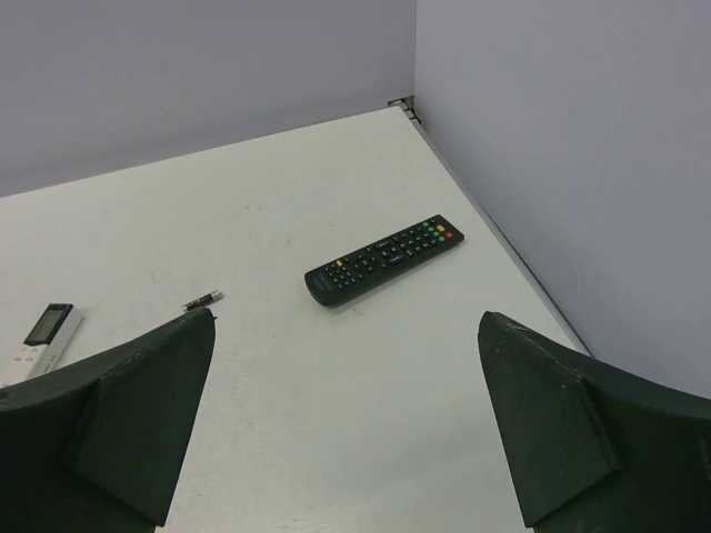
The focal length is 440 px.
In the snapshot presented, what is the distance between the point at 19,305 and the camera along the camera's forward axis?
49.8 centimetres

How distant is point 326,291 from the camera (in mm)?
446

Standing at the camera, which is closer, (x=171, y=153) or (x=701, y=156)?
(x=701, y=156)

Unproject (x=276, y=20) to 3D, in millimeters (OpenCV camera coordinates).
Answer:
(-110, -348, 618)

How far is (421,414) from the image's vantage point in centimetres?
37.7

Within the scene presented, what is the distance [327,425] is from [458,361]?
0.13 m

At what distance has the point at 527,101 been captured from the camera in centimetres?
44.9

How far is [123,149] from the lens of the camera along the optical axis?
2.275 ft

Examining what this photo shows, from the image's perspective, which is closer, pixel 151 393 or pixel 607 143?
pixel 151 393

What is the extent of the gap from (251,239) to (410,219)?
0.20 meters

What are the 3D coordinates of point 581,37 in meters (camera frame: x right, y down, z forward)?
(0.188, -0.188, 0.357)

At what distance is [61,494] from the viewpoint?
0.07 metres

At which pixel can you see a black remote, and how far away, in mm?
(384, 258), 474 mm

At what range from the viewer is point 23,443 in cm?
6.3

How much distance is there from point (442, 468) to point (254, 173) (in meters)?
0.46

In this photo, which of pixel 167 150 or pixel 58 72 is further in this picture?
pixel 167 150

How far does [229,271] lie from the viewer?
1.661 feet

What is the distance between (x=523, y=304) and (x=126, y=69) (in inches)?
23.98
